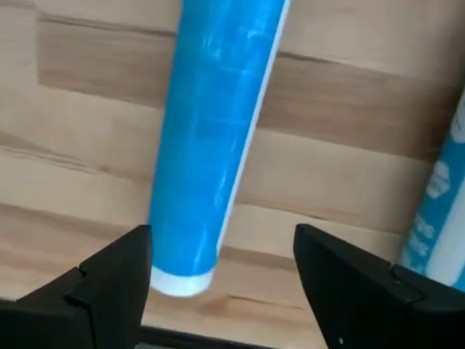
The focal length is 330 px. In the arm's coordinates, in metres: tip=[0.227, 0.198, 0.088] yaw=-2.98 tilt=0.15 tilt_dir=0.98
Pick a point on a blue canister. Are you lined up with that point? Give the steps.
Blue canister: at (458, 251)
Spot straight below the gripper: (229, 173)
Error right in the image ≈ 0.119 m
Error up in the image ≈ -0.040 m
Image right, in the arm's axes = (cos(yaw), sin(yaw)) = (cos(-2.98), sin(-2.98)) = (-0.987, -0.161)
Image up, in the arm's axes = (-sin(yaw), cos(yaw)) = (0.161, -0.987)
Move = error right · image right + error up · image up = 0.119 · (-0.987, -0.161) + (-0.040) · (0.161, -0.987) = (-0.124, 0.020) m
New position = tip + move = (0.227, 0.198) + (-0.124, 0.020) = (0.103, 0.218) m
Length of the move = √((-0.124)² + 0.020²) = 0.126 m
Lined up (within 0.02 m)? 0.126 ≥ 0.02, so no
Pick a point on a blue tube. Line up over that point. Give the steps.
Blue tube: at (228, 29)
Spot straight below the gripper: (229, 173)
Error right in the image ≈ -0.004 m
Error up in the image ≈ 0.062 m
Image right, in the arm's axes = (cos(yaw), sin(yaw)) = (cos(-2.98), sin(-2.98)) = (-0.987, -0.161)
Image up, in the arm's axes = (-sin(yaw), cos(yaw)) = (0.161, -0.987)
Move = error right · image right + error up · image up = -0.004 · (-0.987, -0.161) + 0.062 · (0.161, -0.987) = (0.014, -0.061) m
New position = tip + move = (0.227, 0.198) + (0.014, -0.061) = (0.241, 0.137) m
Length of the move = √(0.014² + (-0.061)²) = 0.063 m
Lined up to begin with (within 0.02 m)? 0.063 ≥ 0.02, so no
